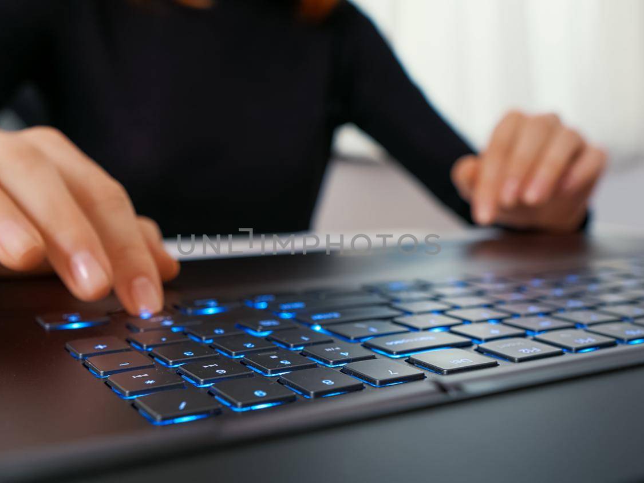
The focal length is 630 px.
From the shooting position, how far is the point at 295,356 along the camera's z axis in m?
0.21

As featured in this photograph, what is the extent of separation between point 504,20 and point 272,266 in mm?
1383

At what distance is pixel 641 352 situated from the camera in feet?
0.69

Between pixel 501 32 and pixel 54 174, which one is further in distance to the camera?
pixel 501 32

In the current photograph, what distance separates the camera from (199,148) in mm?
885

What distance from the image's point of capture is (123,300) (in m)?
0.31

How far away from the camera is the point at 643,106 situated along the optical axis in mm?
1855

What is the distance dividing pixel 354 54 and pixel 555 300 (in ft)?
2.61

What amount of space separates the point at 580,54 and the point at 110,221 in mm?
1718

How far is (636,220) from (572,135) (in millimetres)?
1376

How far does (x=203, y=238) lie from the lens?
0.67 metres

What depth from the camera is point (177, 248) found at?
0.61m

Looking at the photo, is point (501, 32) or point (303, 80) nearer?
point (303, 80)

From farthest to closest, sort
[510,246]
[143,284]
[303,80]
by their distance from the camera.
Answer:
[303,80] → [510,246] → [143,284]

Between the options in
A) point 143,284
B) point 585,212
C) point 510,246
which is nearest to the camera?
point 143,284

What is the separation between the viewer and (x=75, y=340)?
238 mm

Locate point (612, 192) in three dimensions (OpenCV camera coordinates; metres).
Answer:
(0.89, -0.15, 1.96)

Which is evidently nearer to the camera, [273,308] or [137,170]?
[273,308]

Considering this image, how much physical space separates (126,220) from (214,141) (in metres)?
0.56

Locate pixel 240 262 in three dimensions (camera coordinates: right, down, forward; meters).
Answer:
(-0.06, 0.02, 0.48)

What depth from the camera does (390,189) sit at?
5.42ft

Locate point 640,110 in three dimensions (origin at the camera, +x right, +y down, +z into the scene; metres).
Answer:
(0.92, -0.38, 1.85)

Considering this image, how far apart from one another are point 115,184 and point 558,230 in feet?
1.83
